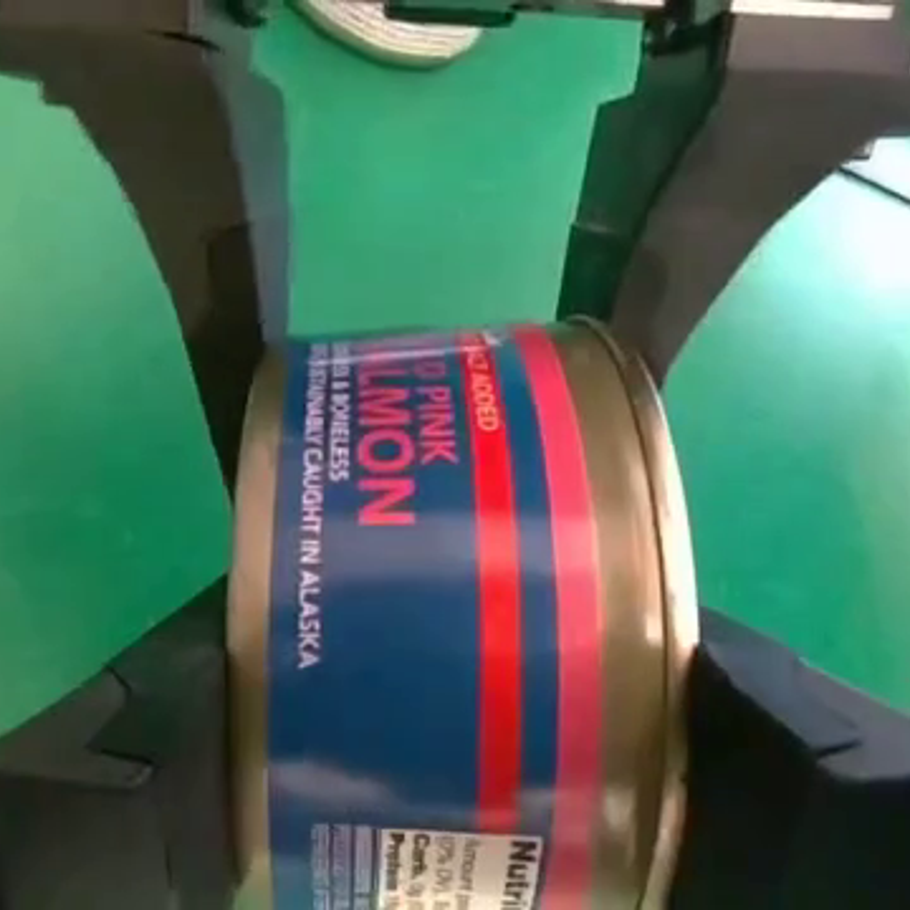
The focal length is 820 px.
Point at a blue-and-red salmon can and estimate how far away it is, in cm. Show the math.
Location: (463, 620)
Edges: (231, 615), (696, 615)
Span in the image = 696 - 231 = 465 px
Real span ~ 4.5 cm
Depth = focal length * real span / span in the image = 820 * 4.5 / 465 = 7.9 cm
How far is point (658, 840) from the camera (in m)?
0.079
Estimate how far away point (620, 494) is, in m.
0.083
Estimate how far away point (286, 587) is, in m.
0.080
